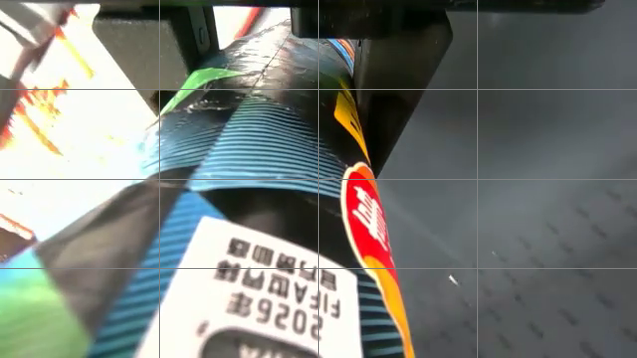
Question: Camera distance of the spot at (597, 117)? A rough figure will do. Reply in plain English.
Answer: Roughly 0.23 meters.

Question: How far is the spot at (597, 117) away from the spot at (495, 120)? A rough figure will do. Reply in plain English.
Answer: It's about 0.07 meters.

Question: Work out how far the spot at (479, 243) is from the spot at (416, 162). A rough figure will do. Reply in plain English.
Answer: About 0.11 meters.

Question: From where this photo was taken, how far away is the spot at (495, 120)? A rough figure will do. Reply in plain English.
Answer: Roughly 0.25 meters.

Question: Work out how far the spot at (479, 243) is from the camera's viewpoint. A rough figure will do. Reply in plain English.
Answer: Its depth is about 0.31 meters.

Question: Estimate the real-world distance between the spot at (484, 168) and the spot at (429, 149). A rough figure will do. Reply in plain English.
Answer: Roughly 0.05 meters.

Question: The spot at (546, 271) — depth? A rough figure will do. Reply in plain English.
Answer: I'd estimate 0.26 meters.

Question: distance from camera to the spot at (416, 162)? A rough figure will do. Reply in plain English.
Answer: 0.28 meters or so.

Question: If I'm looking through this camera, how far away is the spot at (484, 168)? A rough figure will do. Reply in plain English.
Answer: It's roughly 0.27 meters from the lens.

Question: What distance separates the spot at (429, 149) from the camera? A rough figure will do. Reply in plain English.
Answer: 0.27 meters, roughly.

